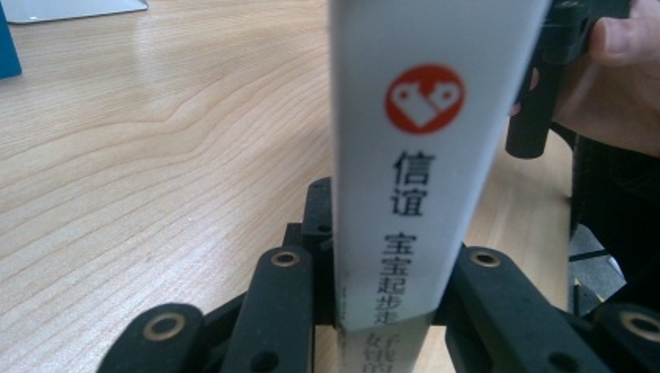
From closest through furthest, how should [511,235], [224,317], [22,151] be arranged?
[224,317], [22,151], [511,235]

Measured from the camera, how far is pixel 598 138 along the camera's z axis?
8.42 inches

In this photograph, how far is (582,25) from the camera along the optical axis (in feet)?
0.447

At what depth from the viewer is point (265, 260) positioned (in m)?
0.072

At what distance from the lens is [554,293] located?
22.1cm

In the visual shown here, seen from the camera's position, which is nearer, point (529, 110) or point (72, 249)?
point (72, 249)

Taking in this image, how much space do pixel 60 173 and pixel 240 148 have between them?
0.083 meters

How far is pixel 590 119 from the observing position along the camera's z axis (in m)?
0.207

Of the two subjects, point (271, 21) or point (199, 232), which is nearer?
point (199, 232)

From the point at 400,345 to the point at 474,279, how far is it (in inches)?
0.91

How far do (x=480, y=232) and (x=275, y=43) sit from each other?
0.215 meters

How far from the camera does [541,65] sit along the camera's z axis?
0.185 m

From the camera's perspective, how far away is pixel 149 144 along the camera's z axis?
6.71 inches

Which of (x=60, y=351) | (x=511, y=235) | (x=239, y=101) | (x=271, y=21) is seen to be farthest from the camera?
(x=271, y=21)

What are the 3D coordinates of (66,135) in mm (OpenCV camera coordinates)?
(-122, -24, 156)

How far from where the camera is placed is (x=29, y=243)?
0.405 feet

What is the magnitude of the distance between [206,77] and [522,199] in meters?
0.257

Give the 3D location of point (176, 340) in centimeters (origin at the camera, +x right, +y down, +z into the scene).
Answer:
(-2.4, 2.5, 5.4)

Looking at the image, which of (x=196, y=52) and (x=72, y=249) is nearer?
(x=72, y=249)

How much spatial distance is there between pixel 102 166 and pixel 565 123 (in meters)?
0.264

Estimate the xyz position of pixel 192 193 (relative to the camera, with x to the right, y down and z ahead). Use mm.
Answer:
(-66, 3, 163)

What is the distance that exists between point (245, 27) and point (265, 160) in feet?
0.474

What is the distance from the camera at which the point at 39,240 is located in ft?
0.412
